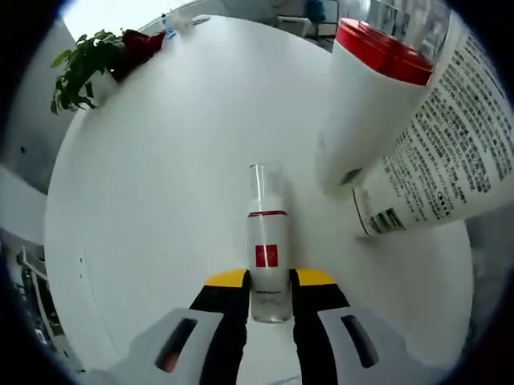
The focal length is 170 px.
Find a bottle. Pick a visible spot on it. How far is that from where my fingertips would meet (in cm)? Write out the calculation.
Where the fingertips would meet: at (257, 257), depth ≈ 12.4 cm
Bottle: at (267, 256), depth ≈ 10.1 cm
Forward = object depth − fingertip depth = 10.1 − 12.4 = -2.3 cm
Right of the fingertips ≈ 0.7 cm
Down from the fingertips ≈ -1.1 cm
Total distance = √(forward² + right² + down²) = √((-2.3)² + 0.7² + (-1.1)²) = 2.6 cm
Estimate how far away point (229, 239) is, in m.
0.142
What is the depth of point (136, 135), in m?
0.214
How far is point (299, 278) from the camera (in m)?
0.087
